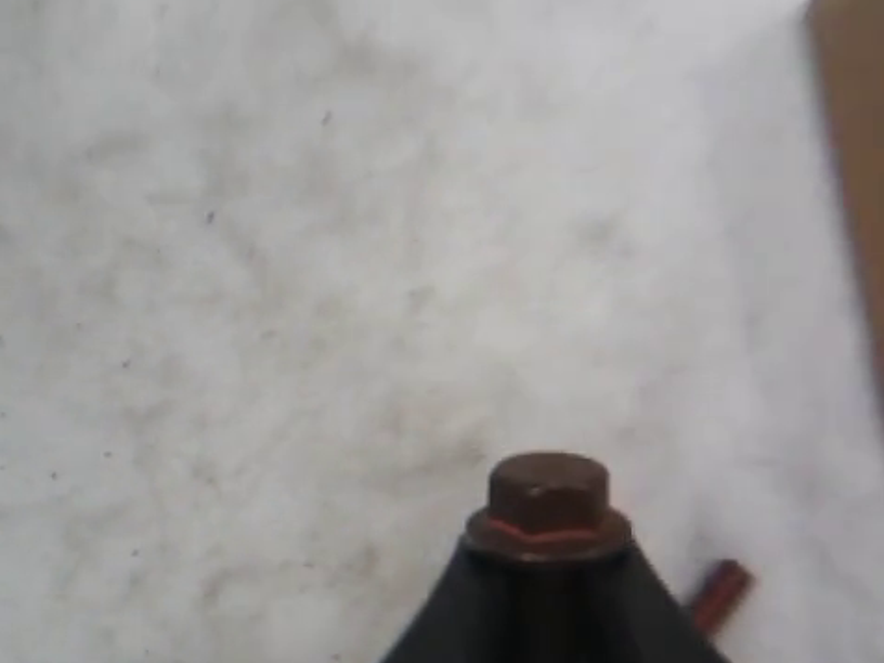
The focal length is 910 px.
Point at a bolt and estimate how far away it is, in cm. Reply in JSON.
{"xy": [543, 493], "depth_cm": 9.7}
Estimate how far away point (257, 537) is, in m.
0.186
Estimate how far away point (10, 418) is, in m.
0.177
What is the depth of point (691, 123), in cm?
19.8
